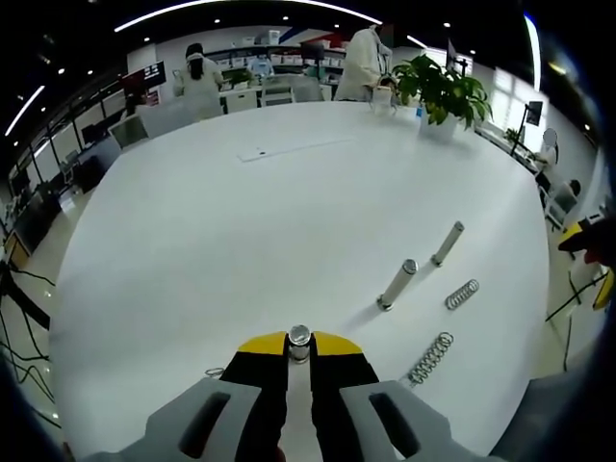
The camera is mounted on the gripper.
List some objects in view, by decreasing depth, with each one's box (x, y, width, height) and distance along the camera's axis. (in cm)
green potted plant: [223, 68, 29, 21], 238.0 cm
office chair: [261, 75, 35, 32], 221.5 cm
office chair: [291, 76, 33, 26], 197.0 cm
metal spring: [445, 279, 34, 31], 15.9 cm
metal spring: [406, 332, 48, 54], 12.7 cm

